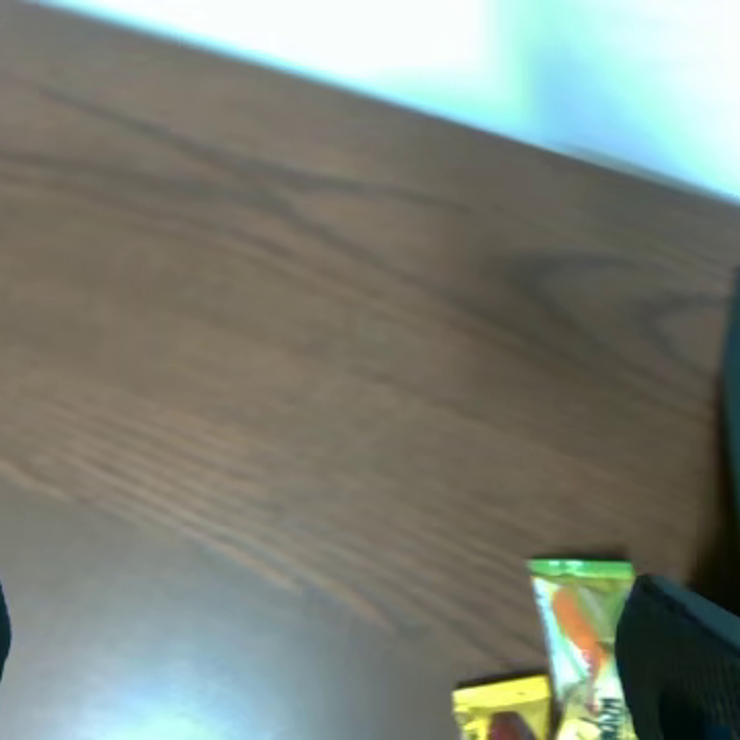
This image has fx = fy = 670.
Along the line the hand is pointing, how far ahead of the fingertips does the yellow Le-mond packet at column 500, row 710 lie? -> Roughly 185 mm
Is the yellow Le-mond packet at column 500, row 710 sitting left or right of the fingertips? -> Right
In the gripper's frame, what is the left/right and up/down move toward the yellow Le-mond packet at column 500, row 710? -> Right 111 mm, down 269 mm
